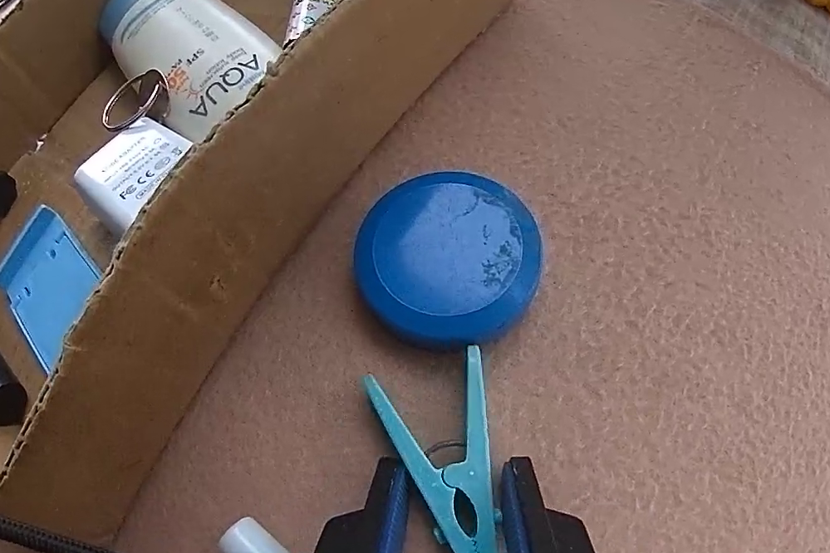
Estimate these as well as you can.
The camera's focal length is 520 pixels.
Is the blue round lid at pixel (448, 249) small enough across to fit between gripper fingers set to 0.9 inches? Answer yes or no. No.
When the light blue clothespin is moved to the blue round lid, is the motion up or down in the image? Up.
